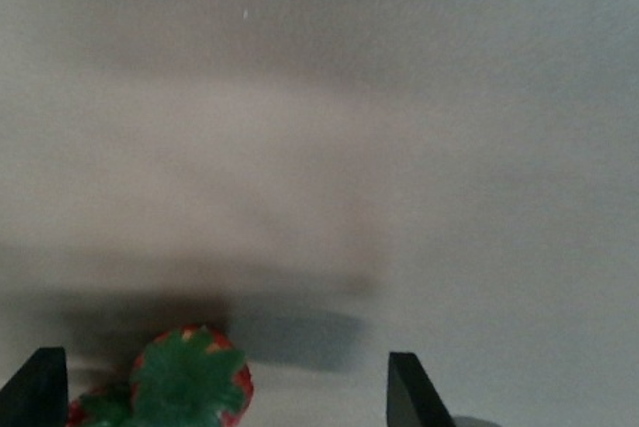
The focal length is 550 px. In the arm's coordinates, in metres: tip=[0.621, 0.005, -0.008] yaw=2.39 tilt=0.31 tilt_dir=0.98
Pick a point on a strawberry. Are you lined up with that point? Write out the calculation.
Strawberry: pixel (190, 379)
Spot straight below the gripper: (232, 361)
Offset right in the picture ≈ -0.009 m
Offset up in the picture ≈ 0.019 m, after correcting for the viewing angle (in raw pixels, the point is below the landing spot)
Picture right, in the arm's axes = (cos(yaw), sin(yaw)) = (cos(2.39), sin(2.39)) = (-0.731, 0.683)
Picture up, in the arm's axes = (-sin(yaw), cos(yaw)) = (-0.683, -0.731)
Move = offset right × picture right + offset up × picture up = -0.009 × (-0.731, 0.683) + 0.019 × (-0.683, -0.731) = (-0.006, -0.020) m
Goal = tip + move = (0.621, 0.005) + (-0.006, -0.020) = (0.615, -0.015) m
Distance to move = √((-0.006)² + (-0.020)²) = 0.021 m
Lined up (within 0.02 m)? 0.021 ≥ 0.02, so no
